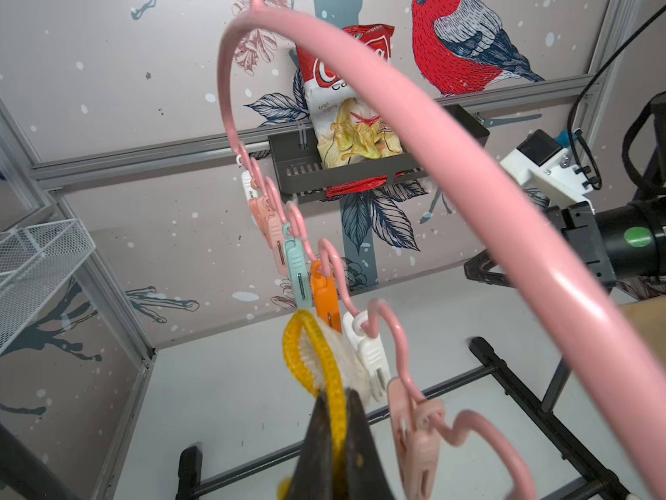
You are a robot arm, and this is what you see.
> depth of the spot at pixel (54, 89)
No need to be exact. Tell me briefly.
The spot at pixel (54, 89) sits 45 cm from the camera.
> Which lies at the greater depth: the spot at pixel (155, 131) or the spot at pixel (325, 386)? Answer in a sentence.
Of the spot at pixel (155, 131) and the spot at pixel (325, 386), the one with the larger depth is the spot at pixel (155, 131).
> At what distance from the camera does the spot at pixel (171, 118) appear? No need to be exact. Answer in a sentence.
The spot at pixel (171, 118) has a depth from the camera of 51 cm.
> What's the depth of the spot at pixel (534, 140) in this frame? No need to be exact. Answer in a sentence.
The range from the camera to the spot at pixel (534, 140) is 27 cm.
> what's the real distance the spot at pixel (534, 140) to the spot at pixel (175, 31)
No need to be exact. Answer in a sentence.
The distance of the spot at pixel (534, 140) from the spot at pixel (175, 31) is about 55 cm.
> Less than 30 cm between the lens and the spot at pixel (175, 31)? Yes or no?
no
> In this picture, how far from the camera is the spot at pixel (130, 385)? No need to be exact. Answer in a sentence.
The range from the camera to the spot at pixel (130, 385) is 66 cm.
